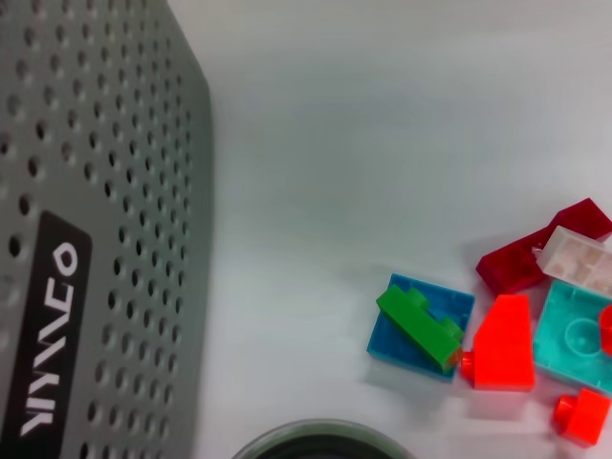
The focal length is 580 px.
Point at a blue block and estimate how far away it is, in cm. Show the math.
Location: (568, 353)
Endpoints: (567, 381), (595, 294)
Apparent size = √((595 - 567)² + (381 - 294)²) = 91 px
Physical size ≈ 3.2 cm
Depth = focal length · physical size / apparent size = 580 · 3.2 / 91 = 20.4 cm
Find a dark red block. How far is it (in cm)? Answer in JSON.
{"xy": [509, 270], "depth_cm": 21.1}
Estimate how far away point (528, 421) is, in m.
0.200
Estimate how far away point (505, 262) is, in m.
0.212
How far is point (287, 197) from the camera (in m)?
0.254
